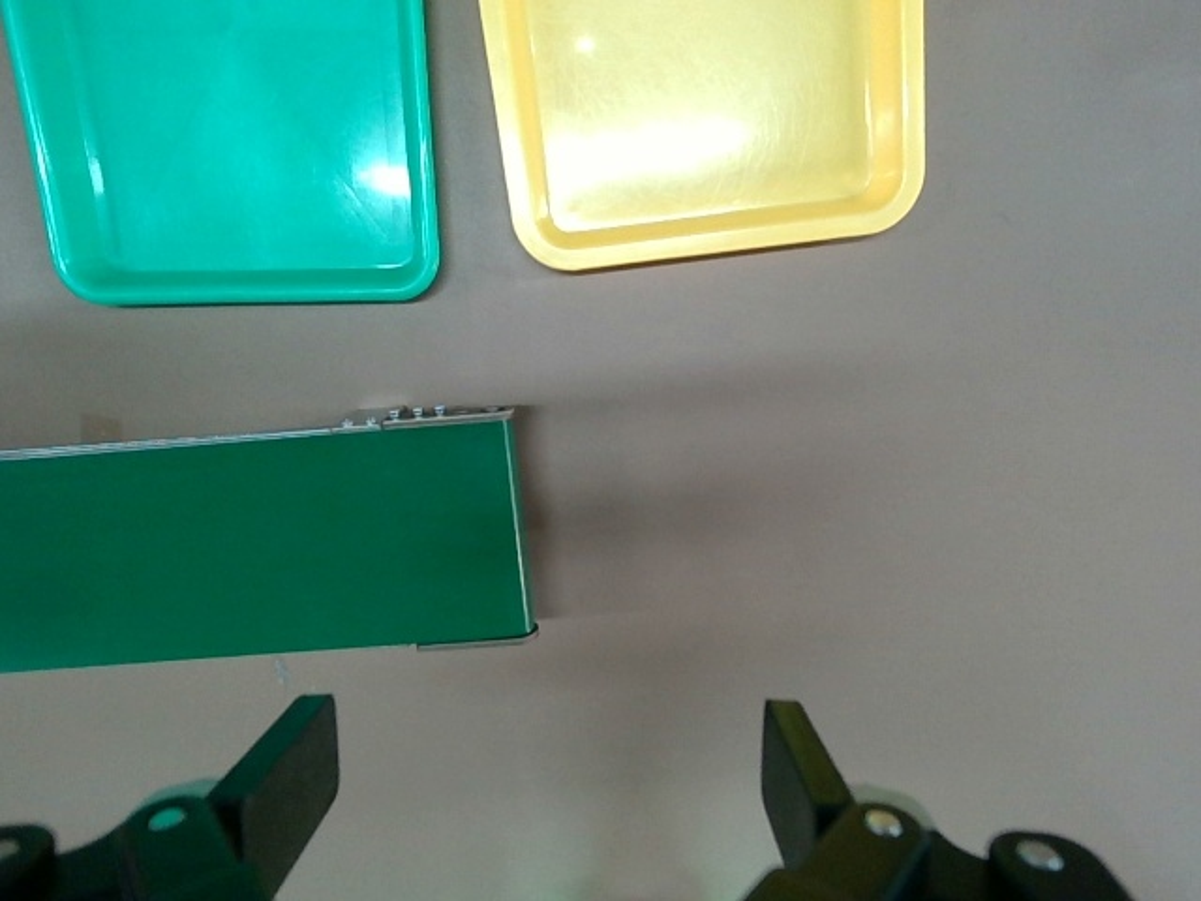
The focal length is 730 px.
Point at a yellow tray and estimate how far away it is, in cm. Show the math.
Position in the image: (672, 126)
Endpoints: (501, 135), (924, 135)
Size in the image = 924 − 501 = 423 px
Physical size ≈ 26.7 cm
Depth = focal length × physical size / size in the image = 730 × 26.7 / 423 = 46.1 cm
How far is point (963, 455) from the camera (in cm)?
53.4
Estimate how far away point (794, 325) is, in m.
0.509
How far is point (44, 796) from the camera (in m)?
0.603
